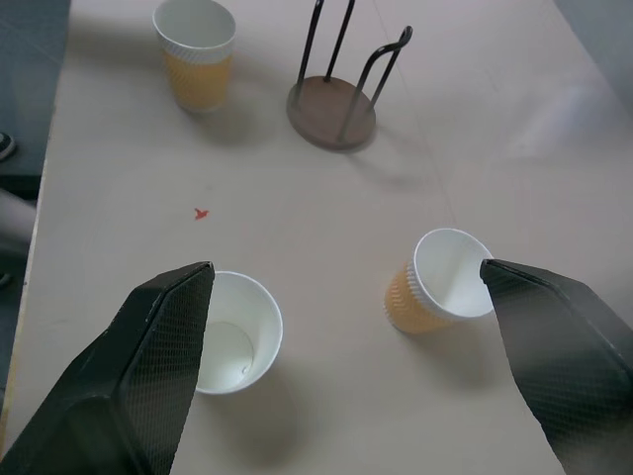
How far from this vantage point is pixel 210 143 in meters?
0.385

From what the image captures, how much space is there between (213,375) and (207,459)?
0.055 m

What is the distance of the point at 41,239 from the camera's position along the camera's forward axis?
0.999 feet

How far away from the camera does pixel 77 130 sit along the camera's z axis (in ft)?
1.174

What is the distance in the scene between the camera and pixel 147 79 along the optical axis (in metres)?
0.403

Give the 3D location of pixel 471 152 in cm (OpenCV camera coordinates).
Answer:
(18.7, -9.8, 46.2)

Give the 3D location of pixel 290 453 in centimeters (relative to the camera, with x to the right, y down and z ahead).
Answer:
(-1.6, 15.6, 27.7)

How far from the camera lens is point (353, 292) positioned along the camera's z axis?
13.71 inches

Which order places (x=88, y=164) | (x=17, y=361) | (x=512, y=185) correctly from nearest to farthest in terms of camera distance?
(x=17, y=361)
(x=88, y=164)
(x=512, y=185)

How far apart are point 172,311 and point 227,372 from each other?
23.6 centimetres

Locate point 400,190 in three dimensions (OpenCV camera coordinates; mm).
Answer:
(91, -47, 412)

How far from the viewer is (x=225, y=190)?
36.4 centimetres

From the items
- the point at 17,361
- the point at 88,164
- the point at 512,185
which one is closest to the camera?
the point at 17,361

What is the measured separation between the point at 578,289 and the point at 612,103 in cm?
68.5

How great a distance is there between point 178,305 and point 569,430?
0.253 feet

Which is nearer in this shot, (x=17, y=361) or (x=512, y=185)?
(x=17, y=361)

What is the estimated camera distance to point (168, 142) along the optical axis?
1.225 ft

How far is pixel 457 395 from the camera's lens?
32.5 centimetres

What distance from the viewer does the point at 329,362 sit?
0.315m

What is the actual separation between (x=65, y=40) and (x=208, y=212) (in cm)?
25.4

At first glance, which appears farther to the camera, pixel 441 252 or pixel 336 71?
pixel 336 71

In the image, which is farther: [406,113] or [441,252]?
[406,113]

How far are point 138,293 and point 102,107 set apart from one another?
369 mm
